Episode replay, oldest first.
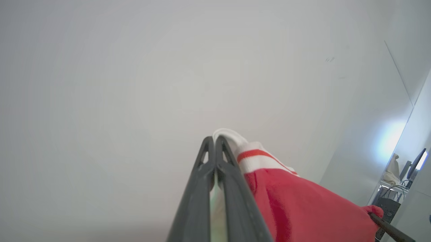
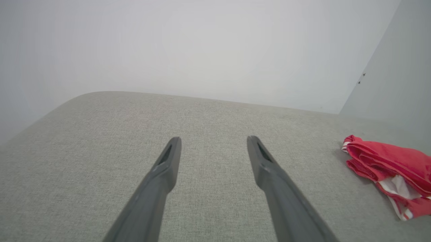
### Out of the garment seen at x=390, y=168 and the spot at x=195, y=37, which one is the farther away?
the spot at x=195, y=37

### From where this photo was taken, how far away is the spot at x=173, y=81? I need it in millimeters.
653 mm

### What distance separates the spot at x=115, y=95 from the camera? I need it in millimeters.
474 mm

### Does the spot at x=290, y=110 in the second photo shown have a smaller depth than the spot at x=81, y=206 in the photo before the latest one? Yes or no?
no

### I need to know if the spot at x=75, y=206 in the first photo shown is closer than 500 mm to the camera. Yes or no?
yes

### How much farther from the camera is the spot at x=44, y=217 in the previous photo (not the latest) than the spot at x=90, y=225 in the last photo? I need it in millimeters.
49 mm

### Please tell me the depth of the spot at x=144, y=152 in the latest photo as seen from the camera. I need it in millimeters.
275 mm

